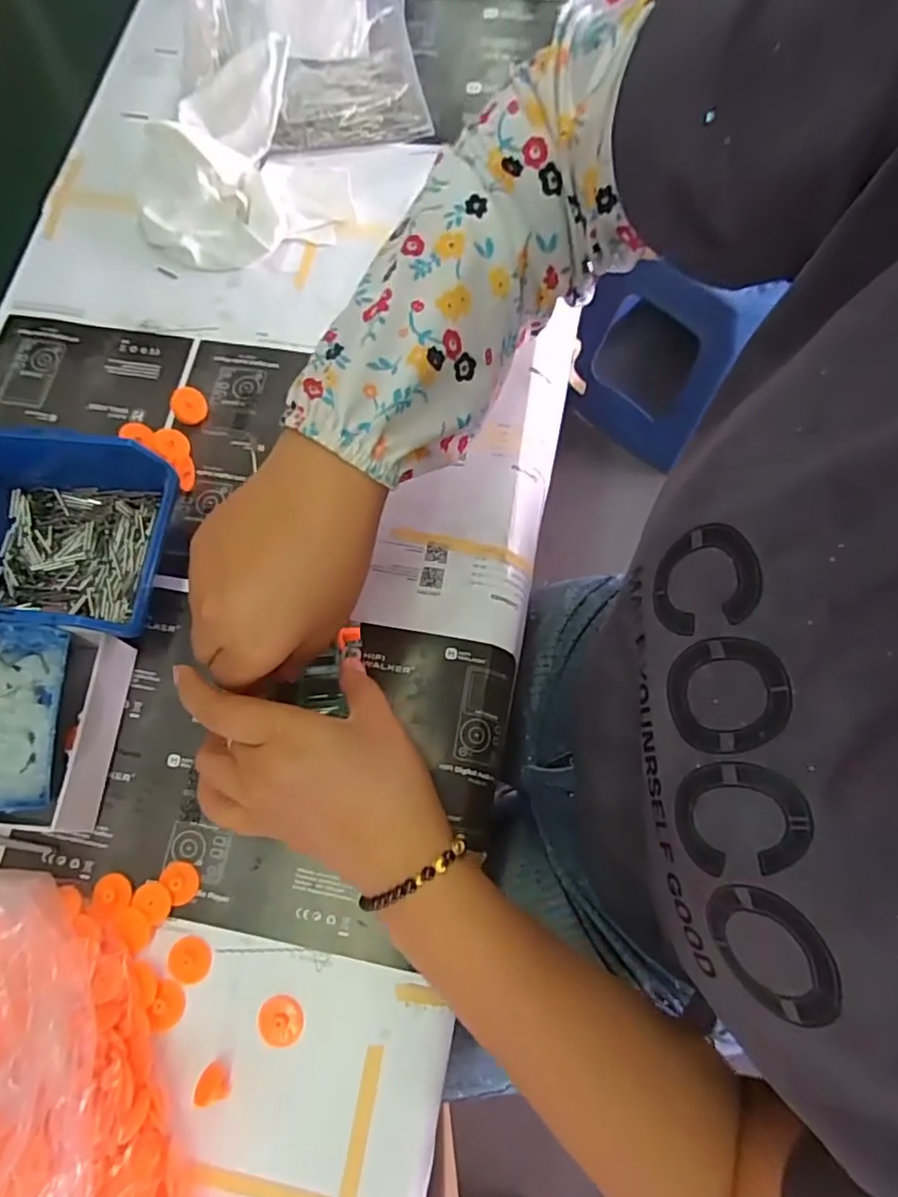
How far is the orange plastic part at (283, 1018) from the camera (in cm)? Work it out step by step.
Endpoints: (280, 995), (280, 1048)
Physical size ≈ 2.7 cm
Size in the image = 1048 - 995 = 53 px
Focal length ≈ 600 px
Depth = focal length × physical size / size in the image = 600 × 2.7 / 53 = 30.6 cm
